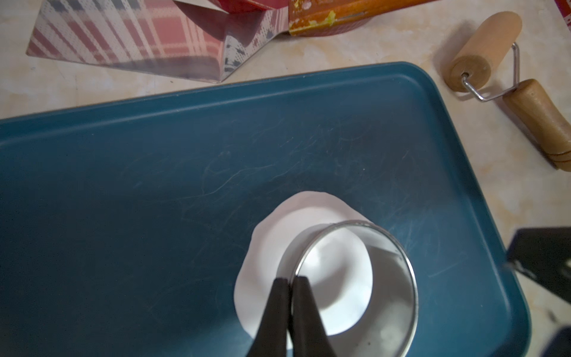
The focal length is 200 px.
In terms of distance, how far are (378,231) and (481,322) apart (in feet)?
0.55

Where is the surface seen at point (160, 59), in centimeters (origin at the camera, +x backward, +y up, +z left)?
(-16.7, 9.2, 10.7)

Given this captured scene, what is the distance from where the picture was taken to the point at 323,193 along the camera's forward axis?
16.8 cm

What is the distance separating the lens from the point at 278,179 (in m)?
0.16

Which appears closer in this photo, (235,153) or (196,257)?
(196,257)

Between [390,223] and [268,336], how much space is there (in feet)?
0.49

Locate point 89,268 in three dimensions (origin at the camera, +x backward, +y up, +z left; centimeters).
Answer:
(-12.6, -5.5, 12.6)

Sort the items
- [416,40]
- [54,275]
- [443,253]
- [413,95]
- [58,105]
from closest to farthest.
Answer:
1. [54,275]
2. [58,105]
3. [443,253]
4. [413,95]
5. [416,40]

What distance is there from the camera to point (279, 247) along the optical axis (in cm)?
15.1

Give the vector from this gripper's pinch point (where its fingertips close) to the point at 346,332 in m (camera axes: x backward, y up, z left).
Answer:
(-0.025, -0.038, -0.035)

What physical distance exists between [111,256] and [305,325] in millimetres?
137

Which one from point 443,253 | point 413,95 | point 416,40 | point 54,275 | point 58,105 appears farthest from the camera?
point 416,40

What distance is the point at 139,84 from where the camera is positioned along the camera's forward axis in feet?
0.53

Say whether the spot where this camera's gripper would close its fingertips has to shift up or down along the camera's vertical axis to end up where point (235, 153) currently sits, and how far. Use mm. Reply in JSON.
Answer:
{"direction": "up", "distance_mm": 68}

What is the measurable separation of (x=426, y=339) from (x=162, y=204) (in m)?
0.23

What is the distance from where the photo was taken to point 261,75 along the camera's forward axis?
0.19m

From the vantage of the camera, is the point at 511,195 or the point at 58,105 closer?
the point at 58,105

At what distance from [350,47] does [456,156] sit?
0.15 meters

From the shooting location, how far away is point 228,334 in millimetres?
134

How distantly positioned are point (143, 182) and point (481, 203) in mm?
301

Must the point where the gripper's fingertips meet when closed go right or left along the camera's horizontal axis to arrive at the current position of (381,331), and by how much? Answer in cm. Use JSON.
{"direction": "right", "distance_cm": 5.2}

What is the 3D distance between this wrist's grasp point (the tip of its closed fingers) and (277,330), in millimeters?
31

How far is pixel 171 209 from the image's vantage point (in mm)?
143

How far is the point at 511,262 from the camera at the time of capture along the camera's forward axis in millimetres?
132

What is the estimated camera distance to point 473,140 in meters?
0.23

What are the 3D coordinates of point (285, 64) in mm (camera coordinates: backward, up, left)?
(-194, 101, 3)

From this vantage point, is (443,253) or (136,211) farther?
(443,253)
